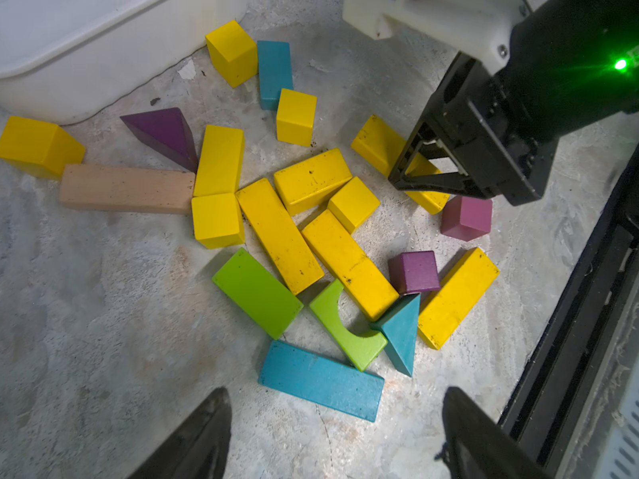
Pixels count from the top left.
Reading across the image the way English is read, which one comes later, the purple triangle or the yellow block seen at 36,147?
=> the purple triangle
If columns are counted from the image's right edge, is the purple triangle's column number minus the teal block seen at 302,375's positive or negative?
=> positive
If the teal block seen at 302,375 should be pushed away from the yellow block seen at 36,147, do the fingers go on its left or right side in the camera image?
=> left
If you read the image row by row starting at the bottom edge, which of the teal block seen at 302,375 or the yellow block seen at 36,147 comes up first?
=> the teal block
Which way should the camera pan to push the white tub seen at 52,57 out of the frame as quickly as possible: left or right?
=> right
